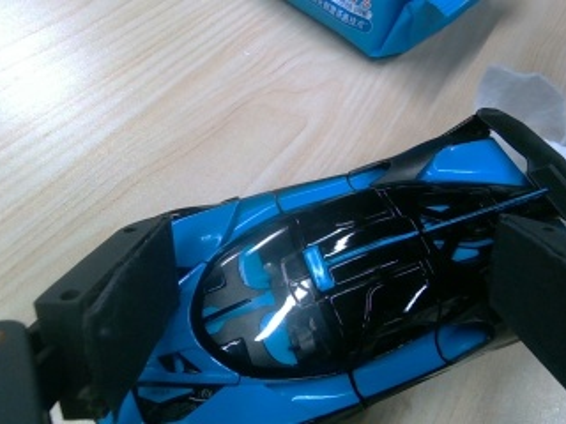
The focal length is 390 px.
Tell me the distance from the camera to the spot at x=432, y=301.
a) 19 centimetres
b) 9 centimetres
c) 38 centimetres
b) 9 centimetres
Tell me the distance from the camera to the spot at x=296, y=202.
a) 12 centimetres
b) 4 centimetres
c) 19 centimetres
d) 7 centimetres
a) 12 centimetres
Tell me the distance from the camera to the spot at x=193, y=135.
a) 5 centimetres
b) 16 centimetres
c) 9 centimetres
b) 16 centimetres
Tell me the distance from the camera to the spot at x=319, y=269.
a) 17 centimetres
b) 3 centimetres
c) 9 centimetres
d) 5 centimetres
c) 9 centimetres
